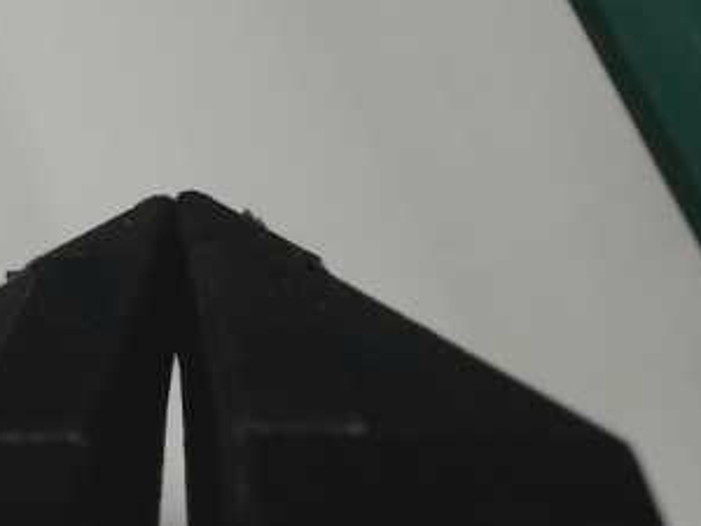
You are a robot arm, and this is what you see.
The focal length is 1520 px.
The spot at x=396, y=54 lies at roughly 320 millimeters from the camera.
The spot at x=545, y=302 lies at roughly 303 millimeters from the camera.
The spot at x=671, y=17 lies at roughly 328 millimeters from the camera.
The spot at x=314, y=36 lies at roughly 321 millimeters from the camera.
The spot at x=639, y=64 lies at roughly 325 millimeters from the camera.
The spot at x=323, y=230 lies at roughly 307 millimeters from the camera.
